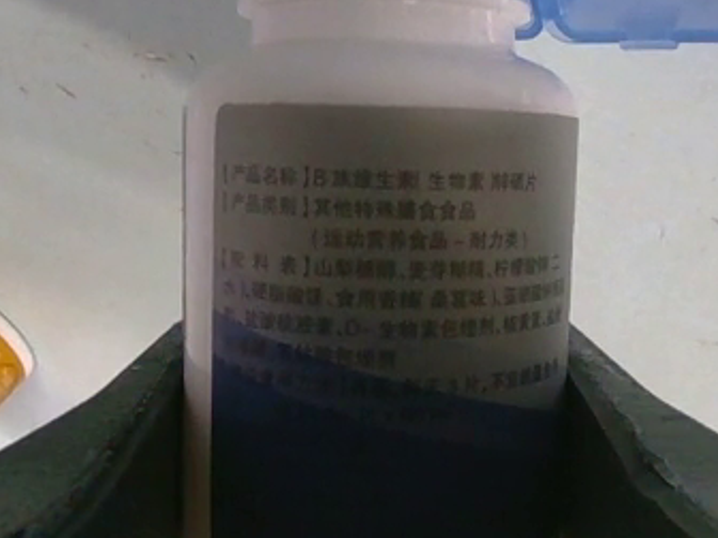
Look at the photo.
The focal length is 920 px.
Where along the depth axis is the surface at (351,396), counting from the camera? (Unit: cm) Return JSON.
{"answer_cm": 9.9}
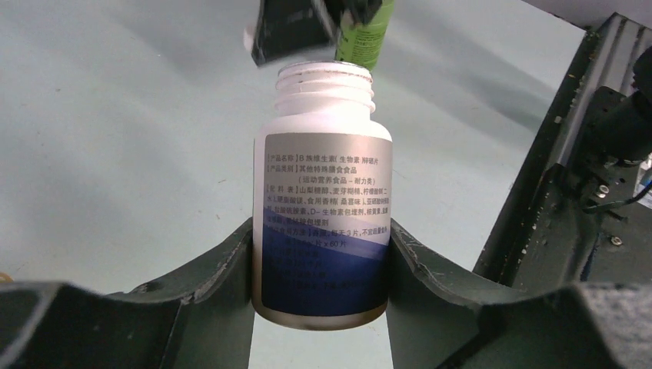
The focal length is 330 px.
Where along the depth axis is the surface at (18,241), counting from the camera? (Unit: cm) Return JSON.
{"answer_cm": 27.0}
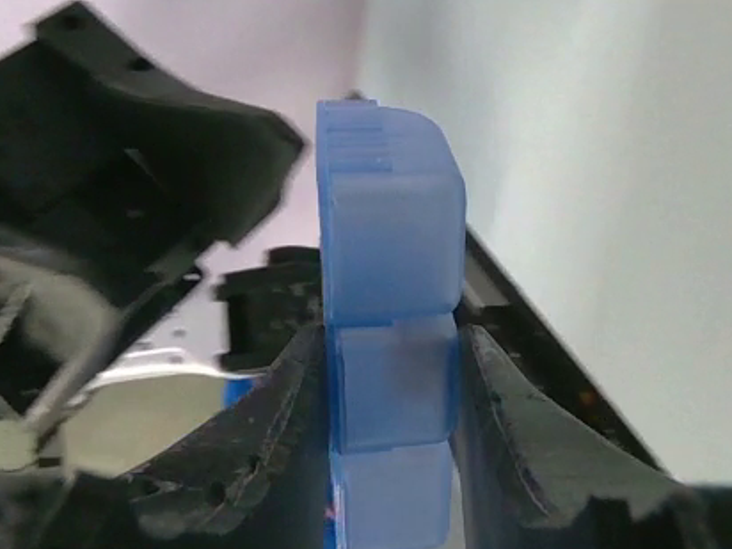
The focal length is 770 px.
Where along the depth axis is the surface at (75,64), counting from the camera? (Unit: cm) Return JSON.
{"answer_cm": 24.7}
